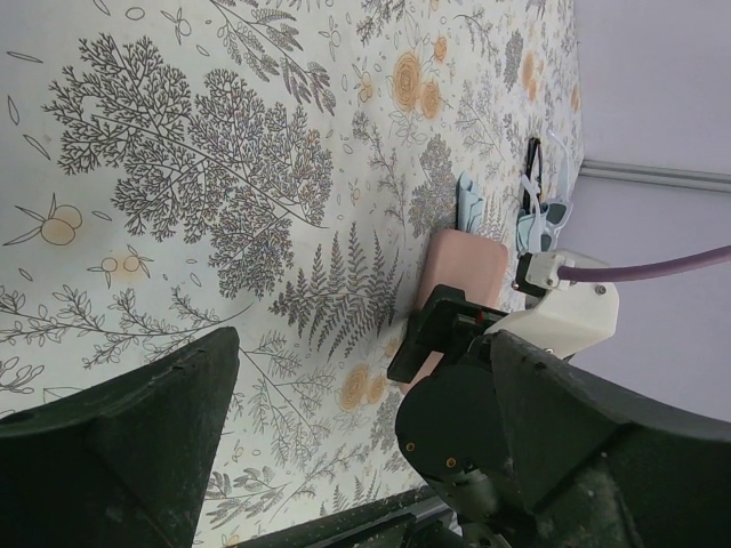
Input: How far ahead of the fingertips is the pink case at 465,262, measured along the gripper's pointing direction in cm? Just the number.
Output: 19.4
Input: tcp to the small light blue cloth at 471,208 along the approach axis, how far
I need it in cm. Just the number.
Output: 27.4
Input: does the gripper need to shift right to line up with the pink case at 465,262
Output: Yes
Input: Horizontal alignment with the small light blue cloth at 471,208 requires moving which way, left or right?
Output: right
